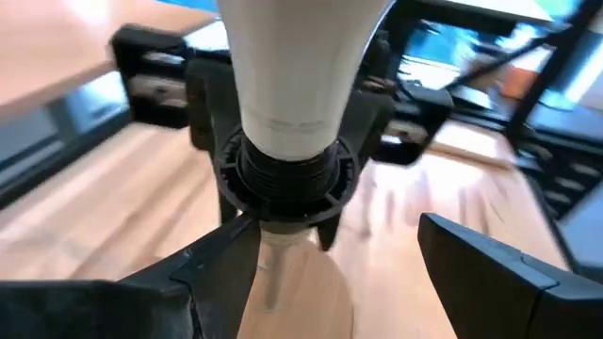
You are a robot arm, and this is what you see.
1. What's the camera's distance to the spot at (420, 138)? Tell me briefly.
From the viewpoint of this photo, the spot at (420, 138) is 18.2 cm away.
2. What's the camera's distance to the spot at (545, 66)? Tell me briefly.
From the viewpoint of this photo, the spot at (545, 66) is 59.0 cm away.
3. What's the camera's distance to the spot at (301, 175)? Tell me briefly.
From the viewpoint of this photo, the spot at (301, 175) is 10.7 cm away.
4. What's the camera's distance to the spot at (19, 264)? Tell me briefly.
From the viewpoint of this photo, the spot at (19, 264) is 30.7 cm away.
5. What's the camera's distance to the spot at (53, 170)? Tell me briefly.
From the viewpoint of this photo, the spot at (53, 170) is 41.7 cm away.
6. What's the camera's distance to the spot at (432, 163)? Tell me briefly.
From the viewpoint of this photo, the spot at (432, 163) is 57.4 cm away.
